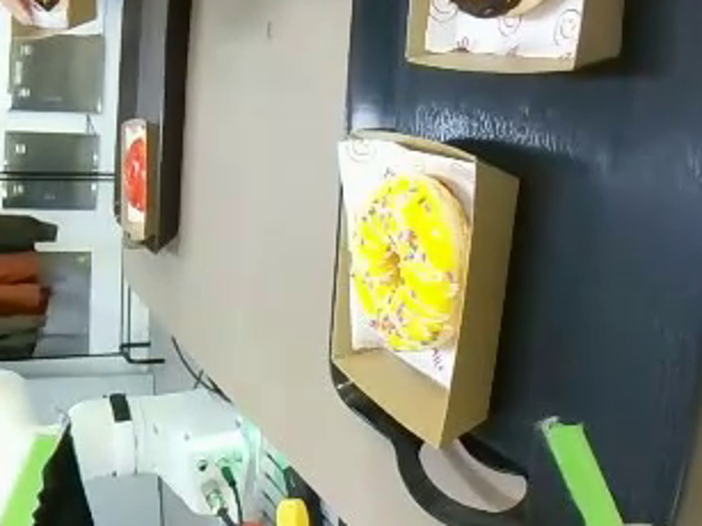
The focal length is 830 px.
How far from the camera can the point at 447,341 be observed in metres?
0.42

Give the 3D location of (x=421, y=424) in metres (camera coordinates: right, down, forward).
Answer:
(0.038, 0.085, 0.432)

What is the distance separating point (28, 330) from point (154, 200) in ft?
11.04

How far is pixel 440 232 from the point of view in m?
0.41

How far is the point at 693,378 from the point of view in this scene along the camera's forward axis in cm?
30.2

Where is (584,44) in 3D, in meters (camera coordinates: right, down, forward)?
(0.095, -0.086, 0.317)

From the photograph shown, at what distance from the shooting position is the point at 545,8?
13.46 inches

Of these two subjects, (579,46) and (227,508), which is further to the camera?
(227,508)

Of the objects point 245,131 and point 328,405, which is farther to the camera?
point 245,131

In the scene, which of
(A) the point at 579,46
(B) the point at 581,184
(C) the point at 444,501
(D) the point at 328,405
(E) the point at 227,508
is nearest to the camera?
(A) the point at 579,46

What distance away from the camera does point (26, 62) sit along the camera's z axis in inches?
161.50

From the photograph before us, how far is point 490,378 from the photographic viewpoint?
0.42 m

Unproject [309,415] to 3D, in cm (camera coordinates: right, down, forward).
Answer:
(-3.1, 11.9, 63.9)

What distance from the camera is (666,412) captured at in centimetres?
31.6

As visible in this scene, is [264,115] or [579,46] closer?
[579,46]

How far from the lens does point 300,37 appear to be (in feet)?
2.09

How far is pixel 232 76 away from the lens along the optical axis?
2.586 ft

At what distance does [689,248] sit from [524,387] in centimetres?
12.4

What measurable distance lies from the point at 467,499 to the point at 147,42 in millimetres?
844

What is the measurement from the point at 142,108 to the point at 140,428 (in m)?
0.44

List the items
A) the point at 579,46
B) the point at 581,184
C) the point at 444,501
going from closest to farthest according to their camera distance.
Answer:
the point at 579,46, the point at 581,184, the point at 444,501

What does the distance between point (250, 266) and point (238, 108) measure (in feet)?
0.50

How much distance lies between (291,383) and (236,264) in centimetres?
15.7
